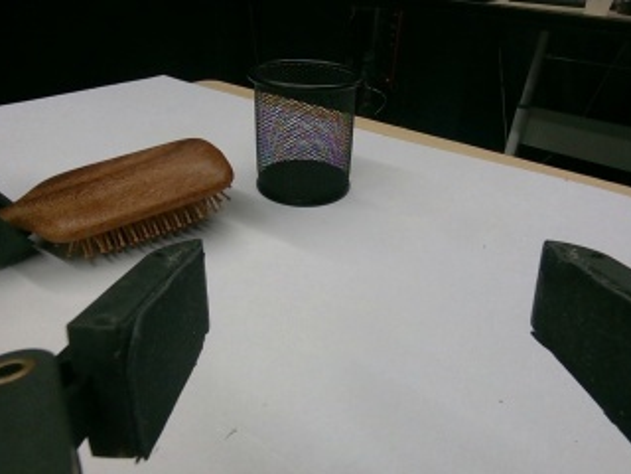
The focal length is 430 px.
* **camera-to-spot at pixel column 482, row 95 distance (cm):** 197.5
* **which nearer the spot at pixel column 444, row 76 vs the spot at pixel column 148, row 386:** spot at pixel column 148, row 386
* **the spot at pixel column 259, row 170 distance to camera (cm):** 36.7
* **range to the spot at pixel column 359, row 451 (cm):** 18.3
